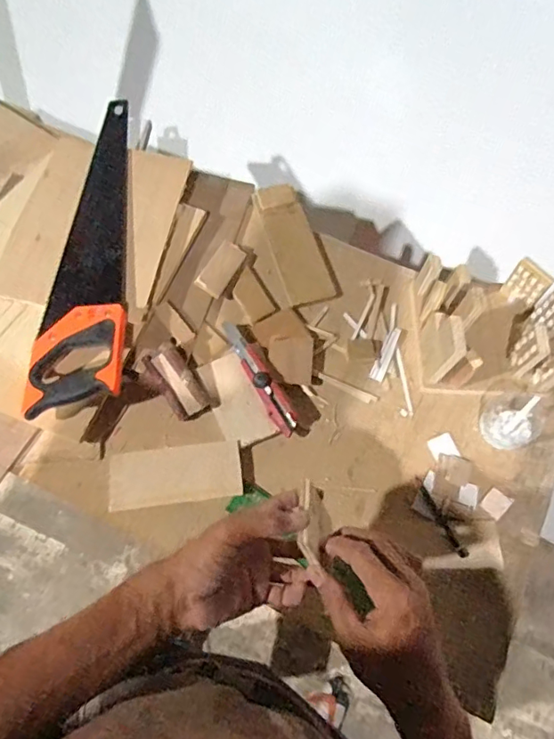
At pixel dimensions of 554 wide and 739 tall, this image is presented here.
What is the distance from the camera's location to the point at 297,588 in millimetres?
430

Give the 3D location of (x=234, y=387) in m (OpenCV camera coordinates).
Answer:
(-0.057, 0.024, 0.681)

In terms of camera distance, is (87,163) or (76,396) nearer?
(76,396)

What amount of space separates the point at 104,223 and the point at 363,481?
0.50m

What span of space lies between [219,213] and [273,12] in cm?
50.4

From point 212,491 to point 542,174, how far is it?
90.8 centimetres

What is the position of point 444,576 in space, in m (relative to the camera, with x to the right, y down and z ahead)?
(0.204, 0.252, 0.619)

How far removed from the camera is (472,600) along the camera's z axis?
608mm

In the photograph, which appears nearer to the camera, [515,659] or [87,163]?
[87,163]

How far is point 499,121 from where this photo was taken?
100.6cm

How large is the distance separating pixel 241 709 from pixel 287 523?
131mm

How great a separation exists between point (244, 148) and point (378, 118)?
0.30 meters

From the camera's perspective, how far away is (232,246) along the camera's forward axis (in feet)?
2.51

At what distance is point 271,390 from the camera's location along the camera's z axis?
673mm

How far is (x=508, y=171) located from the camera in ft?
3.42

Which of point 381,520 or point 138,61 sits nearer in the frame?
point 381,520

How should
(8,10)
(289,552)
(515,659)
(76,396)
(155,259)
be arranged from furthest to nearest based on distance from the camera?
(515,659)
(8,10)
(155,259)
(76,396)
(289,552)

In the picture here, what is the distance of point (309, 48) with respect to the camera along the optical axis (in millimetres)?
1010

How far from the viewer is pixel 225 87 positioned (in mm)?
1086

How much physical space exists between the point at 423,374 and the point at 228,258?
32.9 centimetres

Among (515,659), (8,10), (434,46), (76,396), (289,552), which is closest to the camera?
(289,552)

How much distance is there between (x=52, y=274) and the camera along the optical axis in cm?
68.4

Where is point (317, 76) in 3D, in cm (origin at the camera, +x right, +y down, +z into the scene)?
(8.2, -59.2, 102.5)
